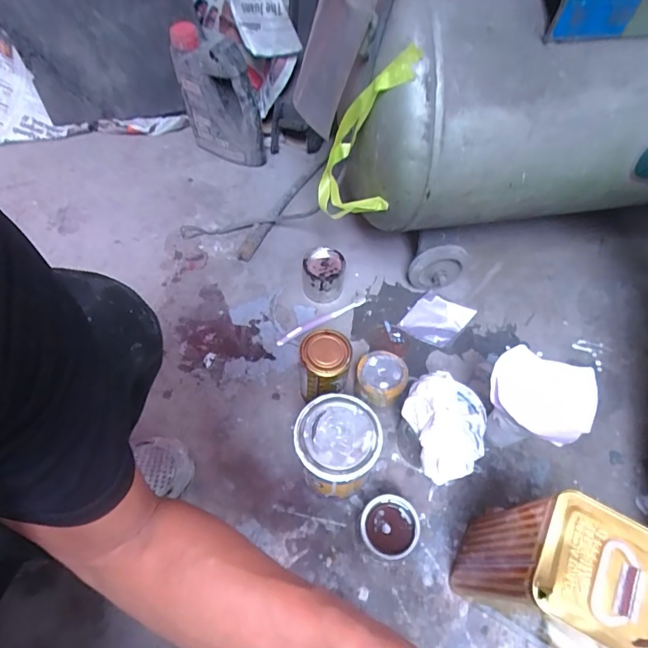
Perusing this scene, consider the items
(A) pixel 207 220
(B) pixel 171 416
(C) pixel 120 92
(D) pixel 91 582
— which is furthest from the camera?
(C) pixel 120 92

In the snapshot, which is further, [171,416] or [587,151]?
[171,416]

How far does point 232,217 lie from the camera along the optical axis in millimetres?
913

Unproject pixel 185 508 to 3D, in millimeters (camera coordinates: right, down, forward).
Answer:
(-107, 143, 333)

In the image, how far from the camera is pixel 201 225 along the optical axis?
900 mm

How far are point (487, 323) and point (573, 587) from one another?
1.667ft

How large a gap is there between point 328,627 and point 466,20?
54.7 cm

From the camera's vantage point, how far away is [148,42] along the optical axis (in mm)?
897

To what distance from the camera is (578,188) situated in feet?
1.940

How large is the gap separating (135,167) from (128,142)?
91 mm

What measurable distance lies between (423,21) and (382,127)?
4.56 inches

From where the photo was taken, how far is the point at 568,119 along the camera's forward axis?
0.500 meters

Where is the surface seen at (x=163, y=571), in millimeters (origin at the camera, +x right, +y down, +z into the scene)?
(-114, 175, 304)

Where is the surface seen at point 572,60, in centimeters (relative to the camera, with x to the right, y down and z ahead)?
(26.9, -28.5, 46.4)

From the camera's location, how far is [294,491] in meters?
0.624

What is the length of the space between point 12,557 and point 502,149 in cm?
62.9

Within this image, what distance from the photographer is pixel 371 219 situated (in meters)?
0.652

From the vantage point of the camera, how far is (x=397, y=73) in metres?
0.475

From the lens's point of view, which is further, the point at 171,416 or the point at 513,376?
the point at 171,416

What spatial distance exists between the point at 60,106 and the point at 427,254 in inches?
37.56

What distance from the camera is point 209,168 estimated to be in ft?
3.345

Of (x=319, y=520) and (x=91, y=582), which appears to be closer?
(x=91, y=582)

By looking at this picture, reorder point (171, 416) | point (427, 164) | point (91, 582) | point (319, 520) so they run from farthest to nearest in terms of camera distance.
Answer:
point (171, 416), point (319, 520), point (427, 164), point (91, 582)
